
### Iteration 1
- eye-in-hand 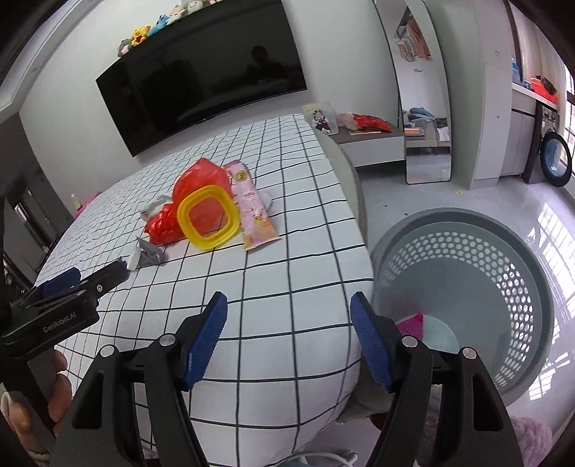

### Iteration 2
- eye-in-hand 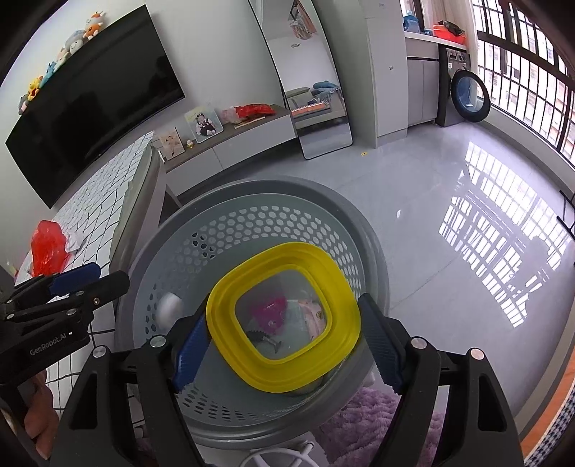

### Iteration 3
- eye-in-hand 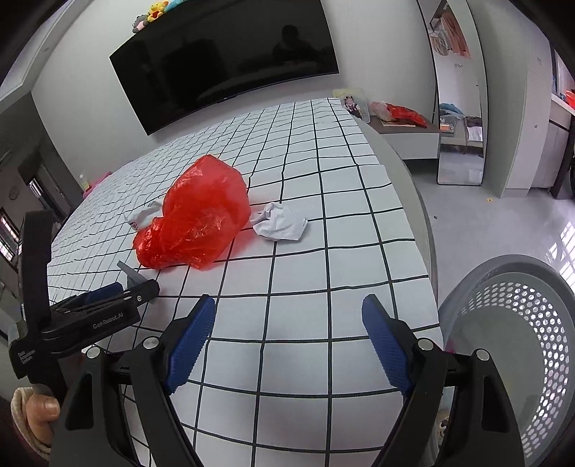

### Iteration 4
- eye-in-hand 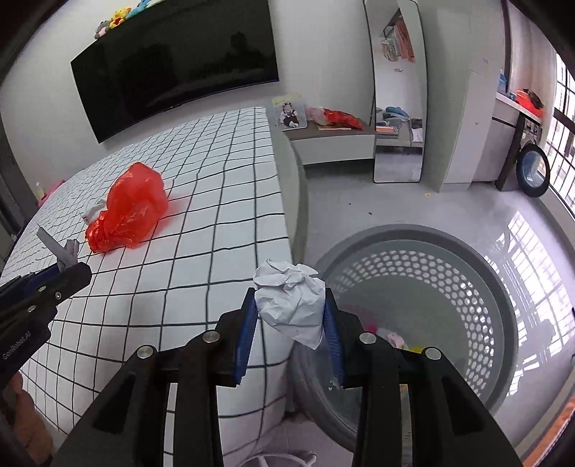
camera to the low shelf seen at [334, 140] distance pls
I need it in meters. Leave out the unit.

1.235

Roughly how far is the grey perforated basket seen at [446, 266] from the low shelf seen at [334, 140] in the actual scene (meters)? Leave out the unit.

1.200

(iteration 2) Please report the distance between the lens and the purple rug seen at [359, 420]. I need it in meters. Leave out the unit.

0.242

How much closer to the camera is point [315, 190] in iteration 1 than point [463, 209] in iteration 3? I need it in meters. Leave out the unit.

0.729

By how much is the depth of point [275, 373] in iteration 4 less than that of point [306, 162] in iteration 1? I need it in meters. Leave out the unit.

0.205

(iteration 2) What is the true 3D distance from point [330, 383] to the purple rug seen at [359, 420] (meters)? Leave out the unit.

0.246

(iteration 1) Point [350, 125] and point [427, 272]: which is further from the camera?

point [350, 125]

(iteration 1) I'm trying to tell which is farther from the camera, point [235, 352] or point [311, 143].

point [311, 143]

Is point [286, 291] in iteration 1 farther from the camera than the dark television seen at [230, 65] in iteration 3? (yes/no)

no

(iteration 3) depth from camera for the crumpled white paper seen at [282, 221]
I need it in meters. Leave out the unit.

0.192

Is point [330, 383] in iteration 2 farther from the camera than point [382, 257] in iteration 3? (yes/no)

no

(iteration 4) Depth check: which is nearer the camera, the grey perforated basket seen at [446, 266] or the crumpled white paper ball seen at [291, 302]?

crumpled white paper ball

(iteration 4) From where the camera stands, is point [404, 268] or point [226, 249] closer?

point [226, 249]

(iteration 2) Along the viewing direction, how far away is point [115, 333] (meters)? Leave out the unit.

0.159

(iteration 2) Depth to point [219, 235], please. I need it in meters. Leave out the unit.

0.289

